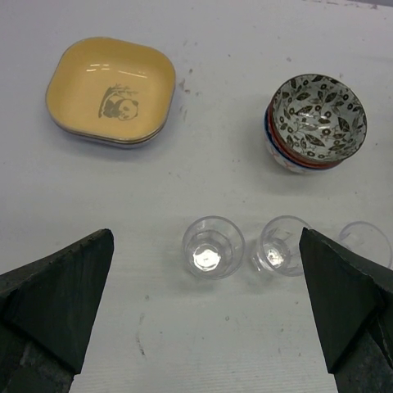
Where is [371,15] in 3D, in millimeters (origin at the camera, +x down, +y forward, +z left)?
(-335, 565, -324)

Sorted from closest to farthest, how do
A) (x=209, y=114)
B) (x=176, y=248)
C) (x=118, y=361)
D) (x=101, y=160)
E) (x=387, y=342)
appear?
(x=387, y=342), (x=118, y=361), (x=176, y=248), (x=101, y=160), (x=209, y=114)

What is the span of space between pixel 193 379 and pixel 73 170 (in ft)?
0.916

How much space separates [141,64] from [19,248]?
10.75 inches

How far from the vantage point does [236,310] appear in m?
0.361

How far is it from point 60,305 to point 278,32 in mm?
552

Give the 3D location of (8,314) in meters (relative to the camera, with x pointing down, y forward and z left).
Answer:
(0.029, 0.080, 0.046)

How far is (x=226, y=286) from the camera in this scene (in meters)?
0.370

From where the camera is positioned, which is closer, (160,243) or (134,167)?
(160,243)

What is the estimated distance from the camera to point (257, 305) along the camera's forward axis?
1.198 feet

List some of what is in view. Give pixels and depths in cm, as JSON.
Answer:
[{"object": "table", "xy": [28, 204], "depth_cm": 38.5}, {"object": "yellow panda plate", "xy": [111, 90], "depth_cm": 43.3}]

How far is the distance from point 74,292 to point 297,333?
31.5cm

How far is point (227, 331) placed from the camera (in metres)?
0.352

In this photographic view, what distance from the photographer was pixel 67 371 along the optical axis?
110 millimetres

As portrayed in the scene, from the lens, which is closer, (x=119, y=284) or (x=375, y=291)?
(x=375, y=291)

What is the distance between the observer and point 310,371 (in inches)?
13.52

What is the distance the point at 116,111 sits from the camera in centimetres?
42.4

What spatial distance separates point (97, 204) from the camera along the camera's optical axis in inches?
15.42
